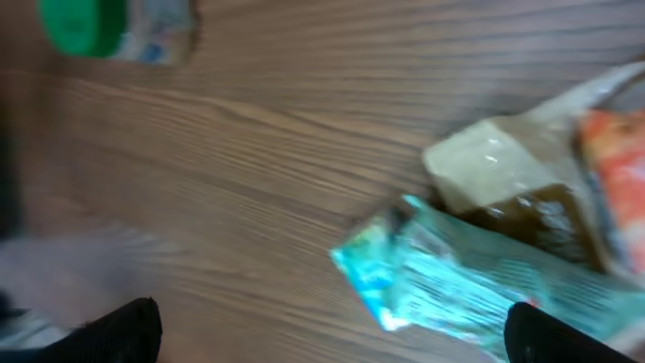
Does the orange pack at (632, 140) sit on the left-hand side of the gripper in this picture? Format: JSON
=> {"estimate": false}
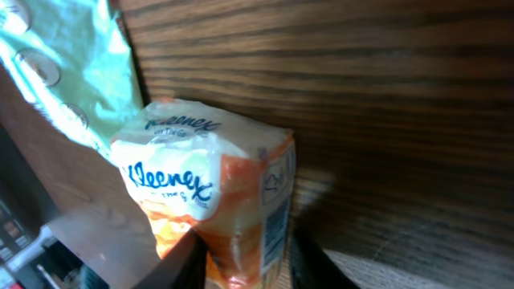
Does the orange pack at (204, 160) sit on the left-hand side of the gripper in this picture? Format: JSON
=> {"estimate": true}
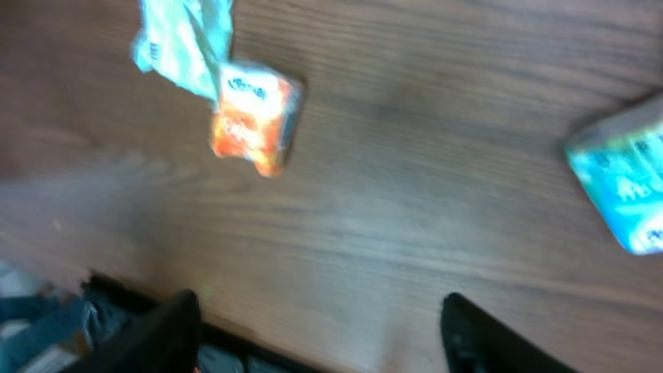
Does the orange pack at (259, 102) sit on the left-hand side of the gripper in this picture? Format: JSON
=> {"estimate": true}
